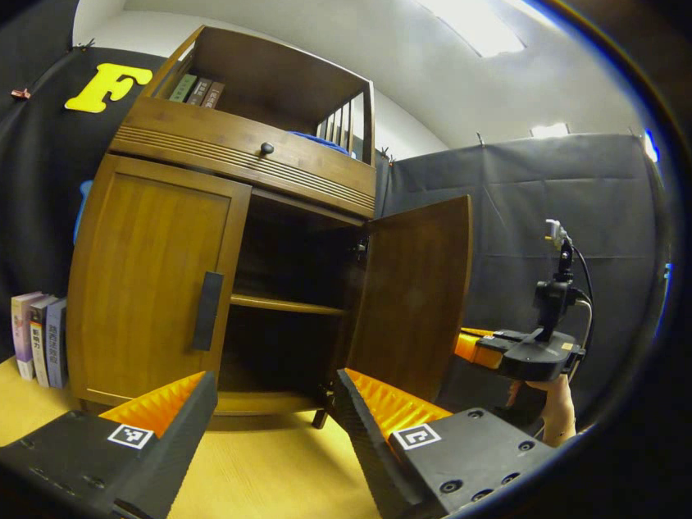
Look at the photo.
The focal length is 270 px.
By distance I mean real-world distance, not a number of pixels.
How far is the point at column 285, row 383 away from the point at column 301, row 287?

13 in.

Depth estimate for the point at column 174, row 314, please.

14 in.

Tell me if the point at column 285, row 383 is beyond 40 in from the camera. Write 1 for yes and 0 for no.

0

